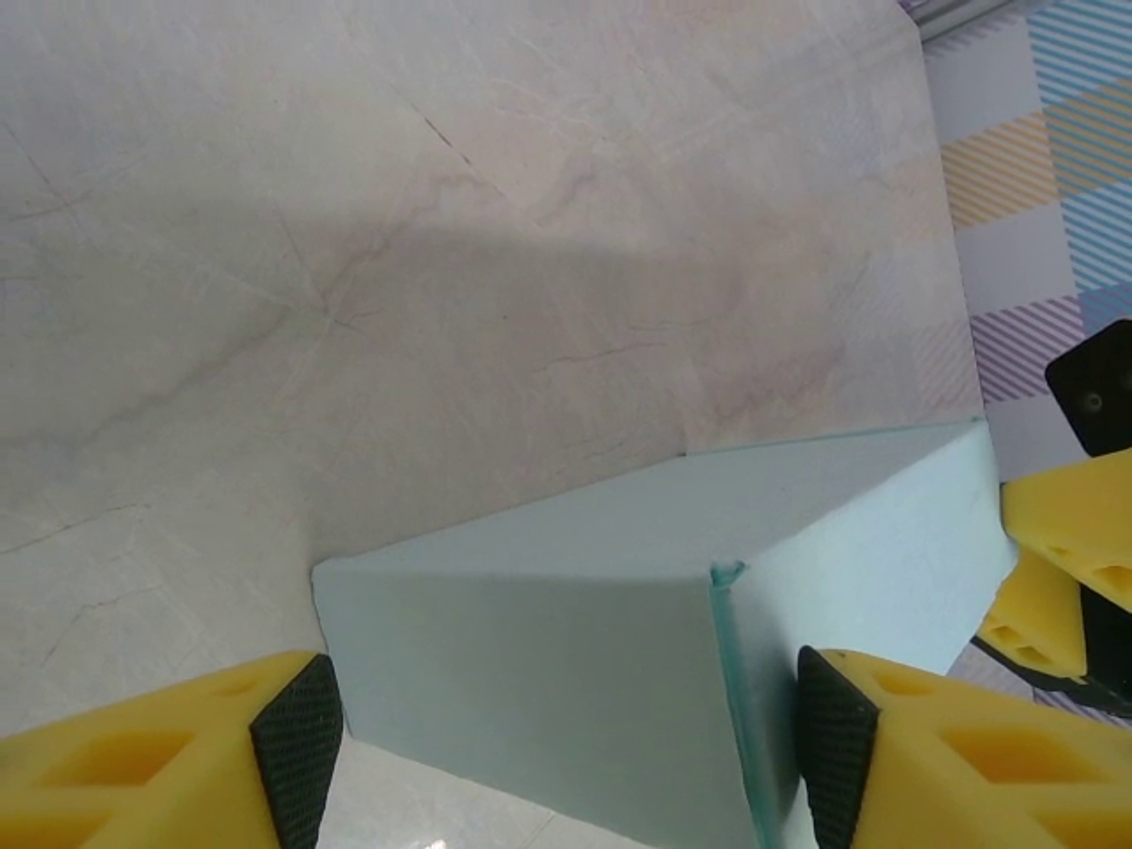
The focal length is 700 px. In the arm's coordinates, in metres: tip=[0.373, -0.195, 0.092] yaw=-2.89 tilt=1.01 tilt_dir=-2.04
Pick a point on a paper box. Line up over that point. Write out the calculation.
Paper box: pixel (531, 584)
Where the gripper would land: (288, 655)
Error right in the picture ≈ 0.003 m
Error up in the picture ≈ 0.014 m
Picture right, in the arm's axes = (cos(yaw), sin(yaw)) = (cos(-2.89), sin(-2.89)) = (-0.969, -0.249)
Picture up, in the arm's axes = (-sin(yaw), cos(yaw)) = (0.249, -0.969)
Move = error right * picture right + error up * picture up = 0.003 * (-0.969, -0.249) + 0.014 * (0.249, -0.969) = (0.001, -0.014) m
Goal = tip + move = (0.373, -0.195) + (0.001, -0.014) = (0.374, -0.209) m
Distance to move = sqrt(0.001^2 + (-0.014)^2) = 0.014 m
Lined up to begin with (within 0.02 m)? 0.014 < 0.02, so yes
